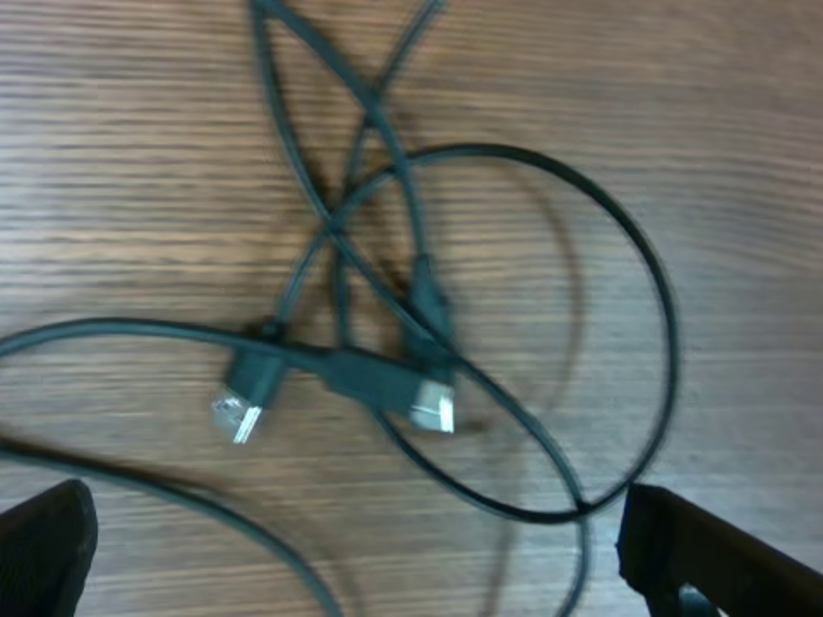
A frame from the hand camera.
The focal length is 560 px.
Ignoring left-right and up-down, how far ahead of the fingers along the tool axis is the small plug near [256, 371]? (in inches) Round it. Tell me briefly. -> Looks like 2 inches.
Which direction, left or right, aligns the end effector with the small plug near [256, 371]? Answer in a sentence. -> I'd say left.
